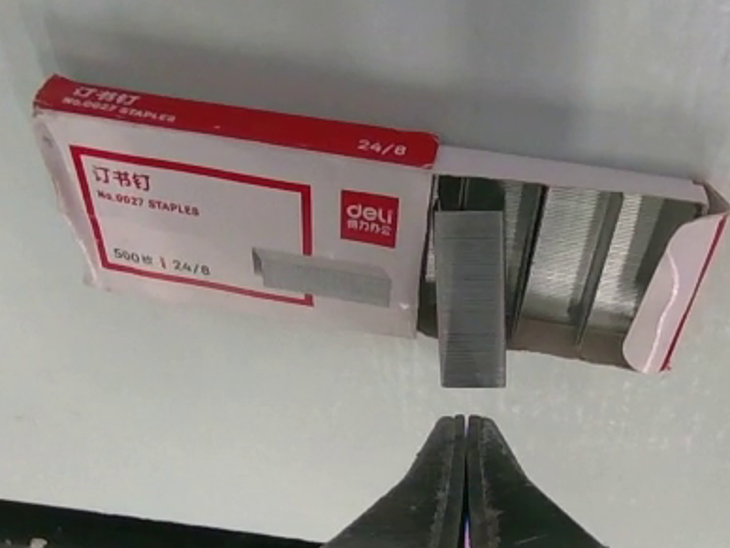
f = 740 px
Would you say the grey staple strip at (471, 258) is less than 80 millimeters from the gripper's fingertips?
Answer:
yes
